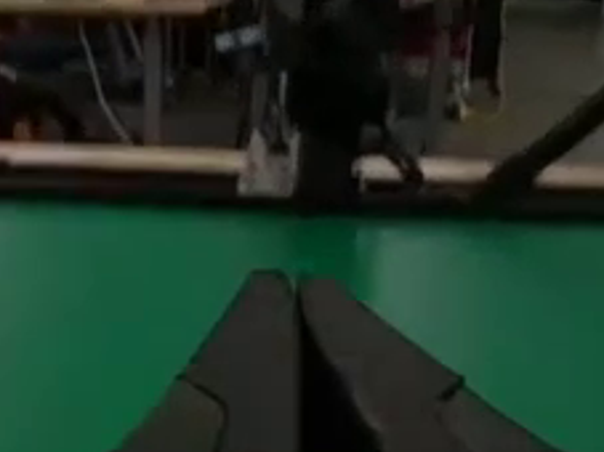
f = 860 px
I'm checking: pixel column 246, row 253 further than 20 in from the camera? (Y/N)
Y
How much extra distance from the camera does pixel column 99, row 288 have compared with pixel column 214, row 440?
My estimate is 22.6 in.
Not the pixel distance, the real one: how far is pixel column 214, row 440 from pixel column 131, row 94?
Somewhere around 132.7 in.
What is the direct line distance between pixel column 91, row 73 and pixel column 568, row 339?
Somewhere around 114.1 in.
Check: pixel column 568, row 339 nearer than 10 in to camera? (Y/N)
N
